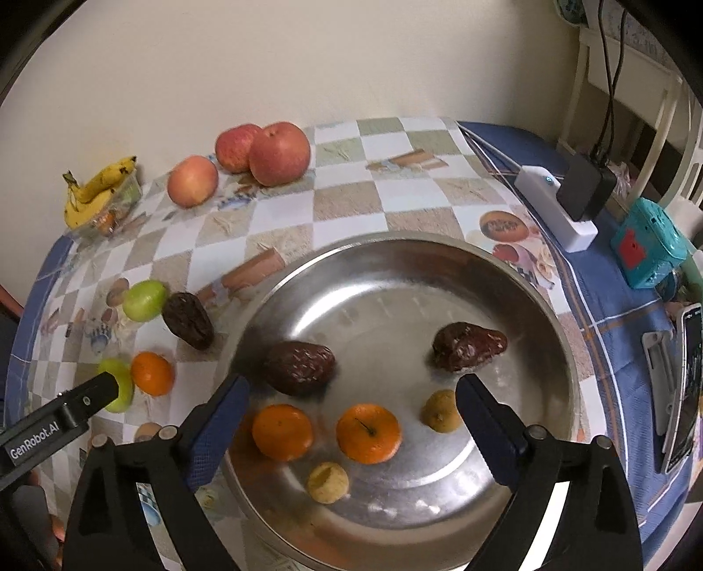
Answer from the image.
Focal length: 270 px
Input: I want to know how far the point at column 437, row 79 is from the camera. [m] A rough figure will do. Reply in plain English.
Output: Relative to the camera, the point at column 437, row 79 sits at a depth of 0.30 meters.
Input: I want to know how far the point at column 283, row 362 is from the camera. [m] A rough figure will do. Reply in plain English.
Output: Relative to the camera, the point at column 283, row 362 sits at a depth of 0.16 meters.
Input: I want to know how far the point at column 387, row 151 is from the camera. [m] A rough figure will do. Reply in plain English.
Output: Relative to the camera, the point at column 387, row 151 sits at a depth of 0.31 meters.
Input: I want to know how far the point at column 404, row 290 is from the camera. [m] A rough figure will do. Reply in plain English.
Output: Relative to the camera, the point at column 404, row 290 sits at a depth of 0.20 meters.
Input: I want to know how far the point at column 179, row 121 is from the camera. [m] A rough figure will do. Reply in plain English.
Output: Relative to the camera, the point at column 179, row 121 sits at a depth of 0.31 meters.
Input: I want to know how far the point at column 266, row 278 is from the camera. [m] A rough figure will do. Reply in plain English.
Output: Relative to the camera, the point at column 266, row 278 sits at a depth of 0.22 meters.
